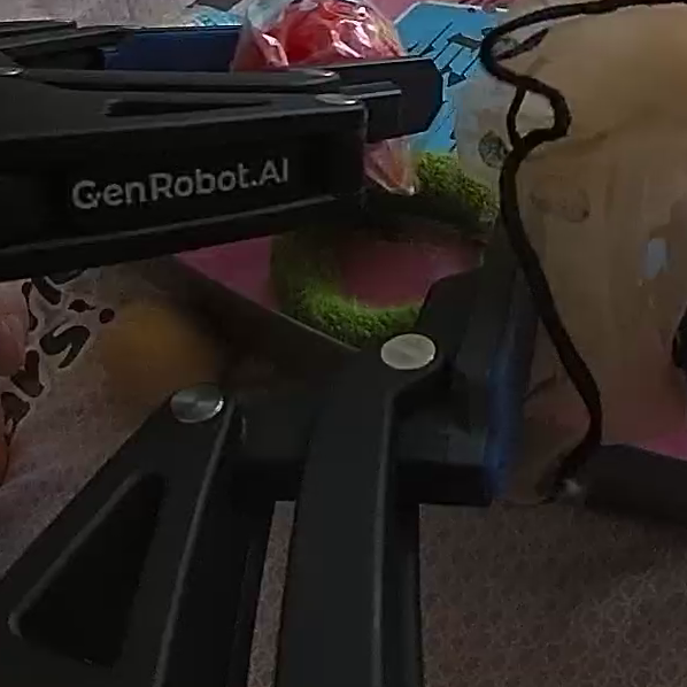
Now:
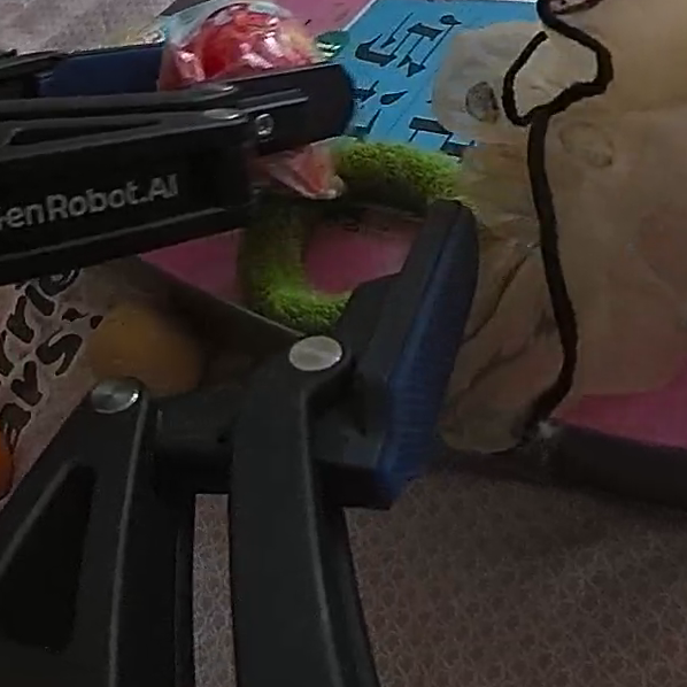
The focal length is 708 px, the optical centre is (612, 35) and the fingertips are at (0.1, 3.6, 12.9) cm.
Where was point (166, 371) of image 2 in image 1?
[184, 371]
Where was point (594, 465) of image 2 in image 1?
[638, 489]
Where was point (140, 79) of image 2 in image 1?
[215, 61]
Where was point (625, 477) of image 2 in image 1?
[679, 503]
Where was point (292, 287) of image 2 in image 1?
[330, 294]
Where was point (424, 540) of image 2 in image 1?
[459, 564]
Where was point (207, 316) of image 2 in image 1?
[232, 319]
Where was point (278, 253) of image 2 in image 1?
[312, 259]
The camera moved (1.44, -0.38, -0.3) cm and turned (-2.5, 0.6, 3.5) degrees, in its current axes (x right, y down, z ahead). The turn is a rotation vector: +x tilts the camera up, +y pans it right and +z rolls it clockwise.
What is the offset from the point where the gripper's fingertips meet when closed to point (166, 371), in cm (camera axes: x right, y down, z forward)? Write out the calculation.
In image 1: (184, 371)
Lens distortion: too large to triangulate
Depth ~ 14.0 cm
Right of the camera ~ -11.5 cm
Down from the camera ~ 8.6 cm
From the fingertips = (right, down, depth) - fingertips = (-11.5, 8.6, 14.0) - (0.1, 3.6, 12.9) = (-11.6, 5.0, 1.1) cm
Would closing now pinch that exact spot? no
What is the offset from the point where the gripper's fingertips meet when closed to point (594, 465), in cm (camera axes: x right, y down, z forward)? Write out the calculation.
In image 1: (638, 489)
Lens distortion: too large to triangulate
Depth ~ 11.7 cm
Right of the camera ~ -0.3 cm
Down from the camera ~ 8.2 cm
From the fingertips = (right, down, depth) - fingertips = (-0.3, 8.2, 11.7) - (0.1, 3.6, 12.9) = (-0.4, 4.6, -1.2) cm
Would closing now pinch that exact spot? no
